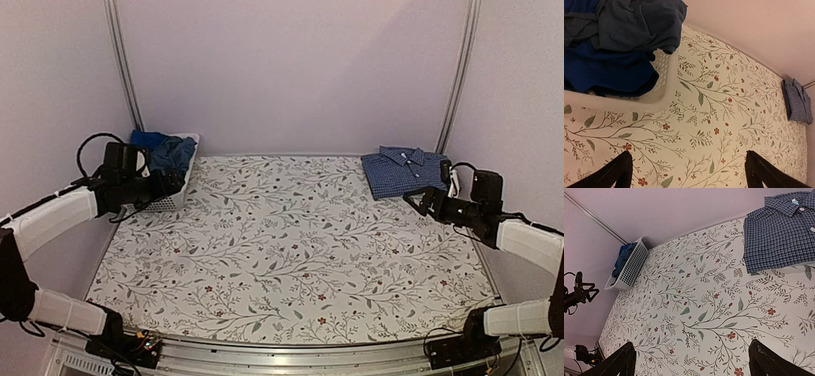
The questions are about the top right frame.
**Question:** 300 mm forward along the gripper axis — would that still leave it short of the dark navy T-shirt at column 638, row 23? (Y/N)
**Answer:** N

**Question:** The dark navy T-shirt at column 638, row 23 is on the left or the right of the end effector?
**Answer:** left

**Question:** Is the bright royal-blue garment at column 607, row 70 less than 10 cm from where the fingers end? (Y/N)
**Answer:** N

